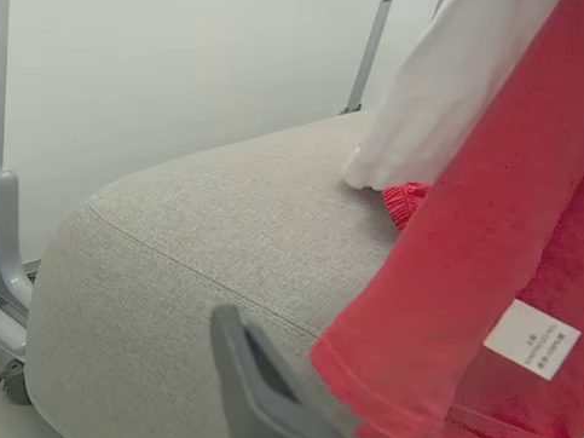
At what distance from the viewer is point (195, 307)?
41.7 centimetres

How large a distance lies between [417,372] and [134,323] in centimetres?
22.4

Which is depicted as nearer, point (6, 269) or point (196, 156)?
point (196, 156)

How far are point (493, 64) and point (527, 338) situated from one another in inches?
4.70

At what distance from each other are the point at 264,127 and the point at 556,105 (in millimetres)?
1022

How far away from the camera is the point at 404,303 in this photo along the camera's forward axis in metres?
0.297

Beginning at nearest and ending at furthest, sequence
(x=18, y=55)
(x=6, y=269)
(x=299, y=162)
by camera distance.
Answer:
(x=299, y=162) → (x=18, y=55) → (x=6, y=269)

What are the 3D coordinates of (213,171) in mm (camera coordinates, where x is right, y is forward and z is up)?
(-71, 558, 45)

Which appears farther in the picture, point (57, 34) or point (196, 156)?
point (57, 34)

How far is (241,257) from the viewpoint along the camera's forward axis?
438 mm

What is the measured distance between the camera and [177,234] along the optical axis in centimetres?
45.8

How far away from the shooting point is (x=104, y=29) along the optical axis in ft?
2.608

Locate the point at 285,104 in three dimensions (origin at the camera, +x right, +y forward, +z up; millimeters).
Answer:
(-17, 1315, 239)

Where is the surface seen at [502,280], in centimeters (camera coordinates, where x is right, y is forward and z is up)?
(8.7, 28.6, -2.7)

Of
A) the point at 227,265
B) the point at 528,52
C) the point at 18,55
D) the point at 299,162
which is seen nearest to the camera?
the point at 528,52

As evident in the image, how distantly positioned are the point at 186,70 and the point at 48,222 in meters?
0.340

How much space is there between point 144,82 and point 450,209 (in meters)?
0.711

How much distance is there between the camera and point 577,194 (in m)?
0.300

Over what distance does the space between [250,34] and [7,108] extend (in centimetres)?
51.8

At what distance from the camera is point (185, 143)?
1.063 m

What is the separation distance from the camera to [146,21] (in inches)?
33.81

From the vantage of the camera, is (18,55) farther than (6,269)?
No

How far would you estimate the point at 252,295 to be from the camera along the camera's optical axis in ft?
1.356
